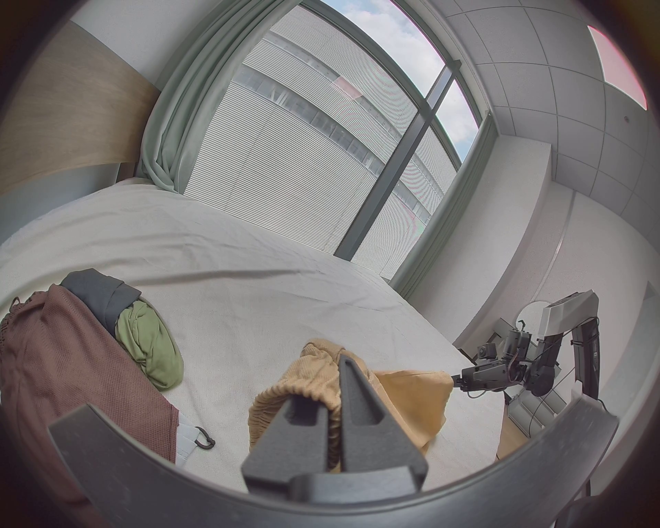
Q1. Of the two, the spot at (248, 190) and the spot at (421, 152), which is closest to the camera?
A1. The spot at (248, 190).

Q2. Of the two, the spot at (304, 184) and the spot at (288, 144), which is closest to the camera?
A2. The spot at (288, 144).

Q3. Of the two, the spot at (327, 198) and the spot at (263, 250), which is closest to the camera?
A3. The spot at (263, 250).

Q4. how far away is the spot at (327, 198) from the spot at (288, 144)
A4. ~47.6 cm.

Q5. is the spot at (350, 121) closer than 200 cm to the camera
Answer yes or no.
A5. Yes.

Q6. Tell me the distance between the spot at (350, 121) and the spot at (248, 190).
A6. ~88.0 cm.

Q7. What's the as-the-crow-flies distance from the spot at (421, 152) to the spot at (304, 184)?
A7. ~116.8 cm.

